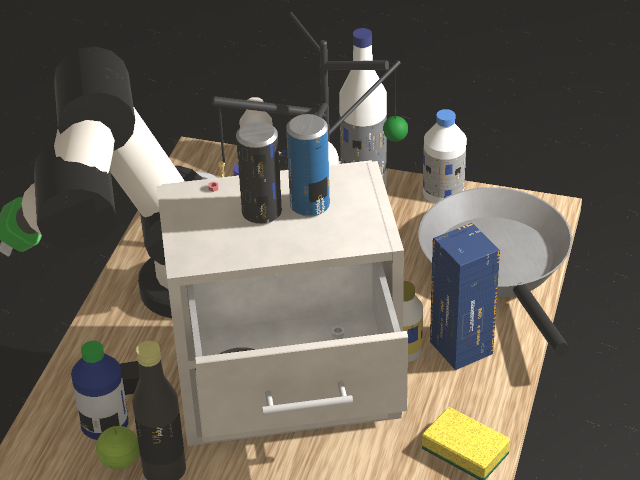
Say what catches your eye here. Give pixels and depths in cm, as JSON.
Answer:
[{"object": "can", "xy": [259, 172], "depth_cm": 196.1}, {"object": "bottle", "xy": [157, 418], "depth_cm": 201.1}]

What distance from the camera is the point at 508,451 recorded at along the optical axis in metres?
2.120

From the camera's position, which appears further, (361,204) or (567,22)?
(567,22)

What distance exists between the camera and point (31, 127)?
391.1cm

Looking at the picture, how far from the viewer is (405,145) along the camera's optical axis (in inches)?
150.13

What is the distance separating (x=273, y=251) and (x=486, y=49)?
2.269 meters

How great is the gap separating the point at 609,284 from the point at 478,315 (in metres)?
1.277

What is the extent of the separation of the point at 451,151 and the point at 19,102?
1834 mm

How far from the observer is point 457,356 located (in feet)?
7.319

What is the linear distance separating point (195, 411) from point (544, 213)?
67.2 centimetres

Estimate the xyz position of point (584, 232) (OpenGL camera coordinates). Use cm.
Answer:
(61.0, 1.7, -354.5)

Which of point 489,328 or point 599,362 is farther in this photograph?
point 599,362

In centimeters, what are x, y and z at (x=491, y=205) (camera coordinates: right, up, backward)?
(27.9, 5.6, -250.2)

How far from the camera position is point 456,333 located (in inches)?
86.63

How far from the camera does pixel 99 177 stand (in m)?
2.074

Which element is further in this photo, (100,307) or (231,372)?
(100,307)

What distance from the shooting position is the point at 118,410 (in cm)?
214.2

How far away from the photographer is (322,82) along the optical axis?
221.5 cm
